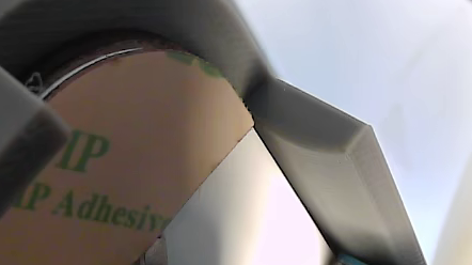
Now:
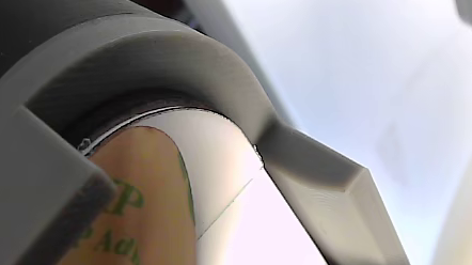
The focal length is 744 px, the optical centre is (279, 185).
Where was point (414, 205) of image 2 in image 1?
[417, 189]
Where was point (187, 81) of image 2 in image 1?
[164, 23]
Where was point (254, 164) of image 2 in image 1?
[244, 122]
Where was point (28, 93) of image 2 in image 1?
out of view
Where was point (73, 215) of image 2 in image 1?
[14, 163]
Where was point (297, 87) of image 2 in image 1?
[294, 60]
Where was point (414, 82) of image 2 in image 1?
[417, 59]
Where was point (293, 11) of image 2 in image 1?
out of view
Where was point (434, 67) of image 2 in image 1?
[437, 44]
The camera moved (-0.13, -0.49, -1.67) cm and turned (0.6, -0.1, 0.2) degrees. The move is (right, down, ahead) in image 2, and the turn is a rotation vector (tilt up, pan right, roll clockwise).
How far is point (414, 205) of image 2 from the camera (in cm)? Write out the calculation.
Same point in image 1: (417, 189)
Lens distortion: small
Corrected for the turn = (417, 189) rotated by (-0.6, 0.1, -0.2) degrees = (418, 196)
Parallax in y = 196 − 205 = -9 px, too small to triangulate
Estimated depth ≈ 39.9 cm
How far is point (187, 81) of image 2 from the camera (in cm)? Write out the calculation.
Same point in image 1: (164, 23)
Lens distortion: too large to triangulate
Estimated depth ≈ 11.7 cm
